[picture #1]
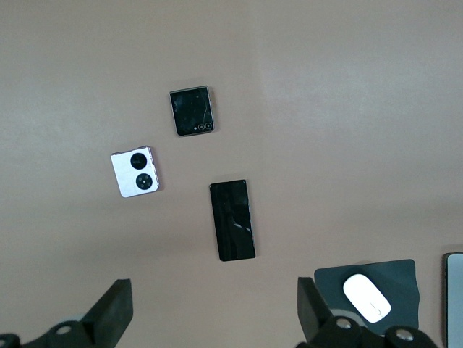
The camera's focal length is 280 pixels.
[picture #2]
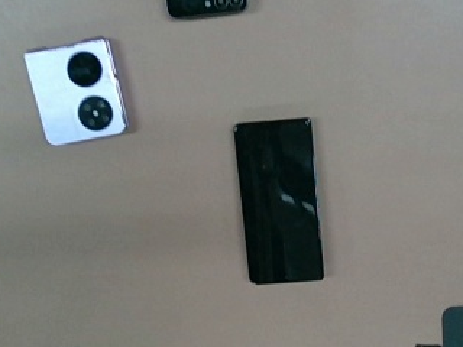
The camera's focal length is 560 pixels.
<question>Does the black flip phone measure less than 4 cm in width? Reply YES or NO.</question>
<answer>NO</answer>
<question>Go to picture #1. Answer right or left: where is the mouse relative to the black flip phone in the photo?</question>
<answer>right</answer>
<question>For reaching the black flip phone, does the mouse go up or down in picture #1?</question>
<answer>up</answer>
